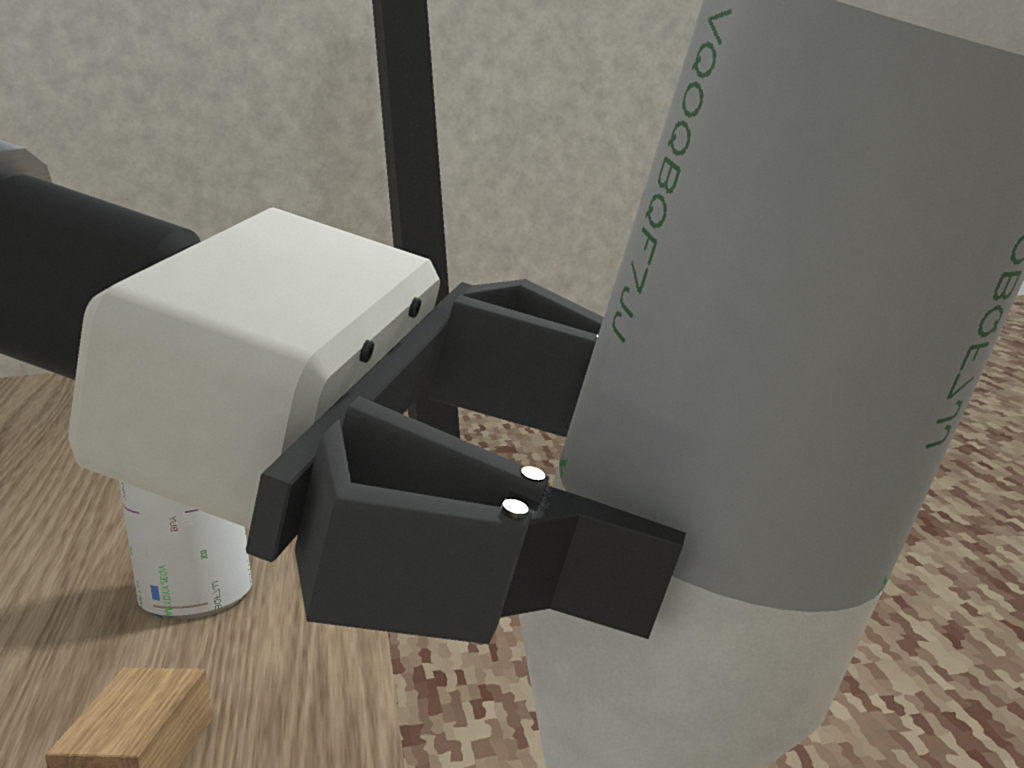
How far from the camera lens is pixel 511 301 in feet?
1.109

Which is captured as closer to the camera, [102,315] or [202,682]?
[102,315]

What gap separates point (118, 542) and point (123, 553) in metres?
0.029

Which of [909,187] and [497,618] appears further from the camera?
[497,618]

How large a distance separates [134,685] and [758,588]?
599 millimetres

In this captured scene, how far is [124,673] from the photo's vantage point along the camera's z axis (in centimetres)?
76.4

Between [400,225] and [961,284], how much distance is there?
307.3cm

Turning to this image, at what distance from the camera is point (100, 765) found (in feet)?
2.218

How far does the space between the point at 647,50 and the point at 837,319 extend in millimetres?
4978

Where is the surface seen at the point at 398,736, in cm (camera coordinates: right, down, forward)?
(-6.9, 21.4, 74.4)

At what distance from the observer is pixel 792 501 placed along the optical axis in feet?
0.755

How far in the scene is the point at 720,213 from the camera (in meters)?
0.221

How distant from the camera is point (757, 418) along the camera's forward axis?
0.740ft

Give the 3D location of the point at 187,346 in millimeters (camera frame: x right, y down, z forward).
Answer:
(-64, -7, 240)

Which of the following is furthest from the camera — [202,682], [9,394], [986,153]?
[9,394]

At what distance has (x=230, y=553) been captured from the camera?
3.022ft

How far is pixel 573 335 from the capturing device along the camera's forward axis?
12.22 inches

